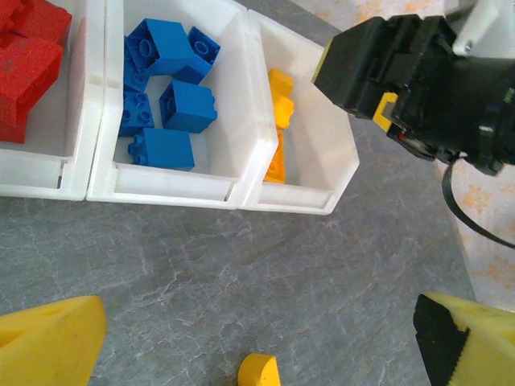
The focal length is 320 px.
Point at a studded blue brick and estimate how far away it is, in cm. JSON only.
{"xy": [156, 148], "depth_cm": 24.0}
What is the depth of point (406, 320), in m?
0.418
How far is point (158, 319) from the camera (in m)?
0.236
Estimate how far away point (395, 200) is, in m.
0.499
